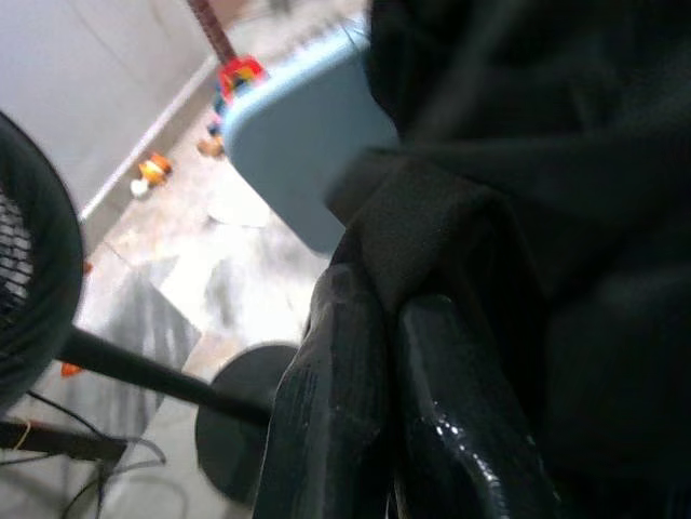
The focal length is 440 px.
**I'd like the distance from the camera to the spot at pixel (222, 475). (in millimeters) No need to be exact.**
about 811 millimetres

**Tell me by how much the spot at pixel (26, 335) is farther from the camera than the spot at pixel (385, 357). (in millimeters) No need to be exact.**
about 240 millimetres

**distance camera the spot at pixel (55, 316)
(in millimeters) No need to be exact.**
about 314 millimetres

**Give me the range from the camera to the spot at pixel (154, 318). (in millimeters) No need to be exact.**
about 1039 millimetres

